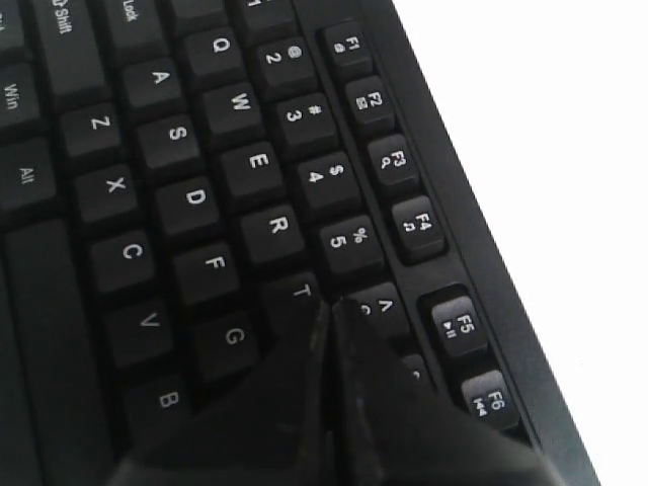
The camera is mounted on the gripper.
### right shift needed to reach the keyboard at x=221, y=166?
no

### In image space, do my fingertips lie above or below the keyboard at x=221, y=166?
The fingertips appear below the keyboard at x=221, y=166 in the picture.

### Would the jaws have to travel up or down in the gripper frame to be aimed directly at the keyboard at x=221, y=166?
To aim directly at the keyboard at x=221, y=166, the end effector must shift, in its own frame, up.

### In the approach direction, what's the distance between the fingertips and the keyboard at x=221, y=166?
The fingertips would draw level with the keyboard at x=221, y=166 after a forward move of 3.4 centimeters.

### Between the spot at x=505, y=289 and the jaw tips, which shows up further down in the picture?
The jaw tips are further down in the picture.

